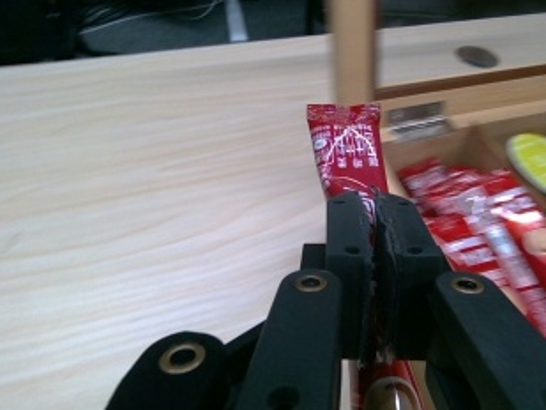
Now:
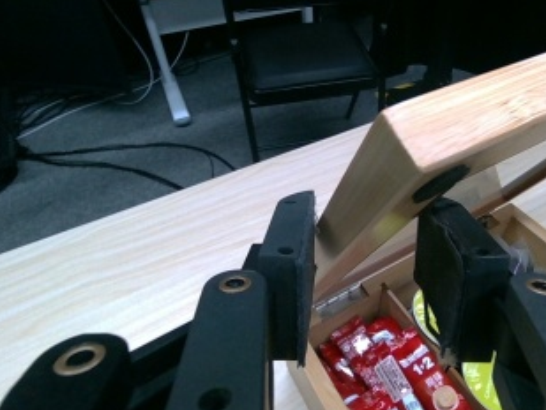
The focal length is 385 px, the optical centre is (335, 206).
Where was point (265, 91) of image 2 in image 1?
hidden
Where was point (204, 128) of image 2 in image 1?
hidden
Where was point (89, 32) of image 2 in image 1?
out of view
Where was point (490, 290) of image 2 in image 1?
on the gripper
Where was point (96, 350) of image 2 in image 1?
on the gripper
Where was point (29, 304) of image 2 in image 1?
[65, 110]
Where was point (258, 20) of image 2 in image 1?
out of view
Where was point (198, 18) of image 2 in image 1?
out of view
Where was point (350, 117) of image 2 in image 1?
hidden
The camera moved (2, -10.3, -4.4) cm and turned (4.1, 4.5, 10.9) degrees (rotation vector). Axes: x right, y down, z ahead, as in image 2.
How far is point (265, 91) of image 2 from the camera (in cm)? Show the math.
Match in image 1: hidden, so can't triangulate
Depth by eye ~ 111.3 cm
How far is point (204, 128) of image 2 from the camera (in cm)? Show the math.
Match in image 1: hidden, so can't triangulate
Depth by eye ~ 169.2 cm
